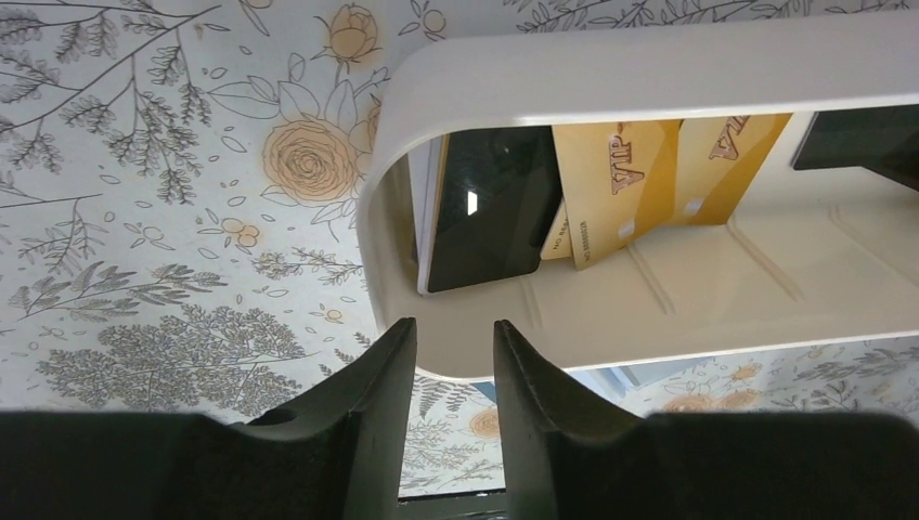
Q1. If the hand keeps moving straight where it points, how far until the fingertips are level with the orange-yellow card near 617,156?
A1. 0.064 metres

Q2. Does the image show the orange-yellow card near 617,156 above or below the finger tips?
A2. Above

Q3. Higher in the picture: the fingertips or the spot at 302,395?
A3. The fingertips

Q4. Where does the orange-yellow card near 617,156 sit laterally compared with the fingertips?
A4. Right by 0.061 metres

